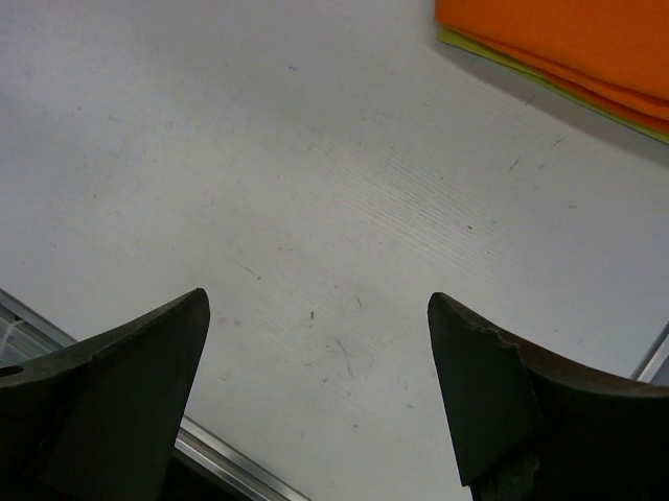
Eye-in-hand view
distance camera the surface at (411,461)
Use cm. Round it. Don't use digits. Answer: thirty-eight centimetres
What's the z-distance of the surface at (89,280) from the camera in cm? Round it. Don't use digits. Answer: forty-one centimetres
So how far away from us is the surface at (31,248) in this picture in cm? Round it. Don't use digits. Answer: forty-one centimetres
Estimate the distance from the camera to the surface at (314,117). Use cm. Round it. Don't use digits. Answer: thirty-eight centimetres
